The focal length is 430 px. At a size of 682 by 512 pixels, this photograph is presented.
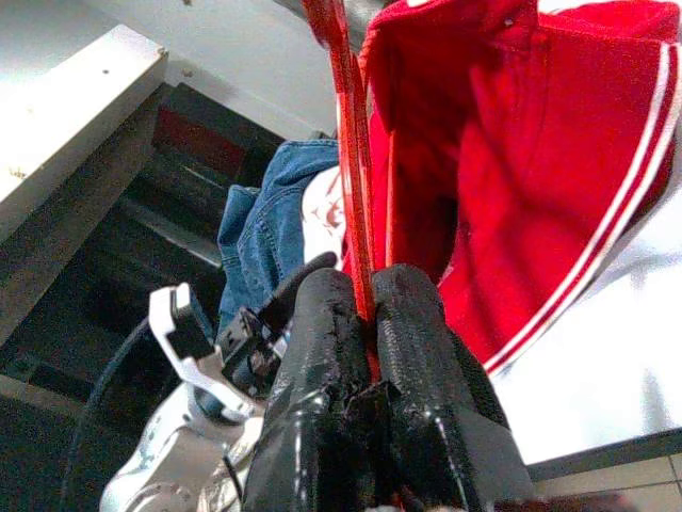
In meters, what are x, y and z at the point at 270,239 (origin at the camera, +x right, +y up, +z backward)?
(-0.090, 0.014, -0.548)

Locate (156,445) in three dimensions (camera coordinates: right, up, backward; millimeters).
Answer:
(-133, -140, -308)

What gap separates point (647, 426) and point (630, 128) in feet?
0.43

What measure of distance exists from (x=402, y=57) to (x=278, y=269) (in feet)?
1.15

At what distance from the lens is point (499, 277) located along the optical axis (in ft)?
0.80

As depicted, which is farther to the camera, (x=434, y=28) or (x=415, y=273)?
(x=434, y=28)

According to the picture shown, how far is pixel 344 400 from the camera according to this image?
0.06 m

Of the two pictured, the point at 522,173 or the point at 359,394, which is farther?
the point at 522,173

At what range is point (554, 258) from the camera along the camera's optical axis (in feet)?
0.73

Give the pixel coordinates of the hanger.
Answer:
(347, 127)

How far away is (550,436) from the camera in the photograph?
183 millimetres

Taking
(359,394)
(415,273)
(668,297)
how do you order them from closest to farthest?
(359,394) → (415,273) → (668,297)

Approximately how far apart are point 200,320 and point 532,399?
20.8cm

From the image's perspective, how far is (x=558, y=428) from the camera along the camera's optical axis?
0.595 ft

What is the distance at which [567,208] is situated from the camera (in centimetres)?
21.8

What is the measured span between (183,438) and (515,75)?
0.32m

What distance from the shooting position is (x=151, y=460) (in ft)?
0.99

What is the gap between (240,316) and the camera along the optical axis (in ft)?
1.01
